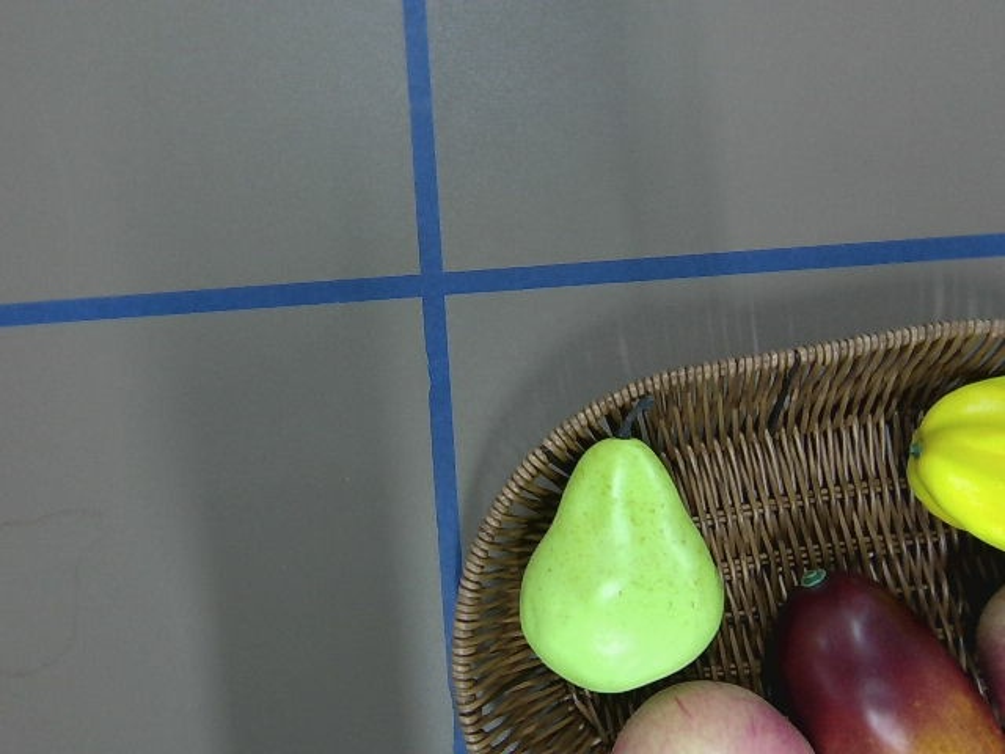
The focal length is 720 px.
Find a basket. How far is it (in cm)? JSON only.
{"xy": [756, 456], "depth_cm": 30.6}
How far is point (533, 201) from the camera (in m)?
0.318
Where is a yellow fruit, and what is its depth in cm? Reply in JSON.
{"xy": [961, 456], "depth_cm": 27.0}
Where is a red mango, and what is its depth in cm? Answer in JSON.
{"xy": [881, 668], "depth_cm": 25.7}
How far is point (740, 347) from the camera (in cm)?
31.8
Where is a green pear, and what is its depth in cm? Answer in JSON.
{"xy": [619, 575], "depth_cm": 25.6}
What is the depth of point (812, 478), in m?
0.303
